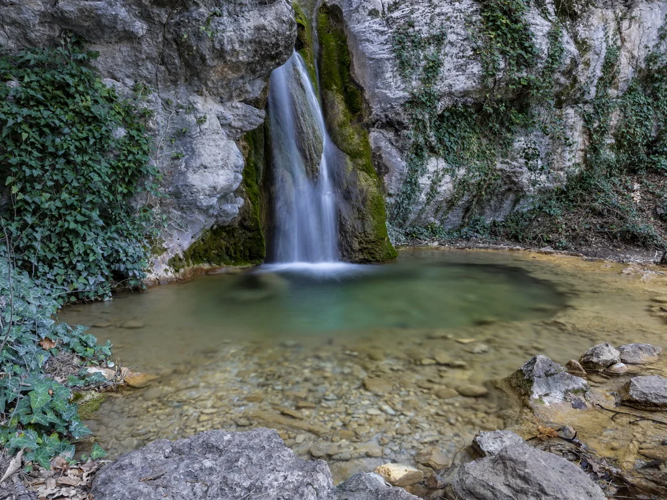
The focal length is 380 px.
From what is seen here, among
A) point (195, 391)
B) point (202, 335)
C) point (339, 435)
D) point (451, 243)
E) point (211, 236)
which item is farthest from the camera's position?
point (451, 243)

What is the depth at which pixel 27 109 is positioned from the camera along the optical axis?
4759 millimetres

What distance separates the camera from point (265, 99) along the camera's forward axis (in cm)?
814

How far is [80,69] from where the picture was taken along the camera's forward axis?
5265mm

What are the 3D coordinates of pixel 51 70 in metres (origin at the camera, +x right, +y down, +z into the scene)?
(-3.66, -2.33, 5.09)

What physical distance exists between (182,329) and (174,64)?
469 cm

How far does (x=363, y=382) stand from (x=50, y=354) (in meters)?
2.48

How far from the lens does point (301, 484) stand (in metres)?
1.66

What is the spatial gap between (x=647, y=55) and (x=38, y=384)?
16593 mm

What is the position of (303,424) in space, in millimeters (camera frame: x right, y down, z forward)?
(-201, 1189, 2605)

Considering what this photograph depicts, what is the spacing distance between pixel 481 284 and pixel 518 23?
8.03 m

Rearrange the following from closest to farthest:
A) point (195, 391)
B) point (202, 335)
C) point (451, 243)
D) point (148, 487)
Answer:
1. point (148, 487)
2. point (195, 391)
3. point (202, 335)
4. point (451, 243)

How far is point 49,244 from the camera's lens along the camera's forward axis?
4926 millimetres

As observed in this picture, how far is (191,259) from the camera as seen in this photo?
7277mm

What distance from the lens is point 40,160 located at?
194 inches

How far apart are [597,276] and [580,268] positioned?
93 centimetres

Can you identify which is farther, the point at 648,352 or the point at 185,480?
the point at 648,352

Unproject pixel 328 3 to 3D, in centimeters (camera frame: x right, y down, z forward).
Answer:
(-14, -695, 1080)

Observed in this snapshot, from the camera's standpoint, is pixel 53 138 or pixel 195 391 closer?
pixel 195 391

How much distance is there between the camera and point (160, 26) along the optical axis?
6.24m

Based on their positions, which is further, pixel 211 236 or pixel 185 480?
pixel 211 236

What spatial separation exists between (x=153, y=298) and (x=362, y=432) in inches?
166

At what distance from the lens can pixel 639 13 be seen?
11621 millimetres
